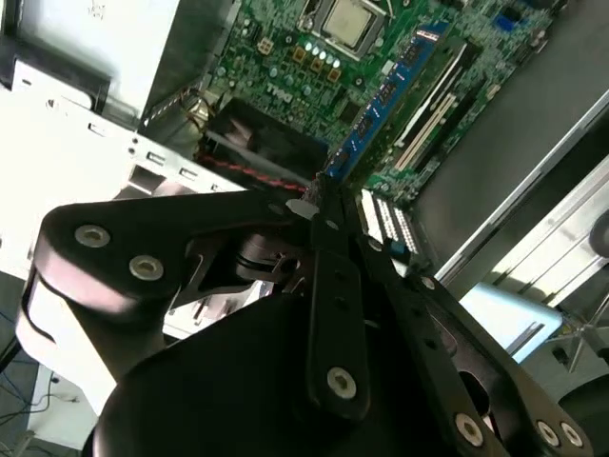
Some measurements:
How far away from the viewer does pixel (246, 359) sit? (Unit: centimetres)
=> It's about 7 centimetres away.
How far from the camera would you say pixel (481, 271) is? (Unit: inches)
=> 11 inches from the camera.
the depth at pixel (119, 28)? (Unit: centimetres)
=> Looks like 21 centimetres.
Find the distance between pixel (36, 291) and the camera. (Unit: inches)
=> Approximately 3 inches.
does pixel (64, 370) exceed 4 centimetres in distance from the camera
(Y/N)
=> Y.
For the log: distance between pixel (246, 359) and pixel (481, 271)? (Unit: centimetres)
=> About 24 centimetres apart.
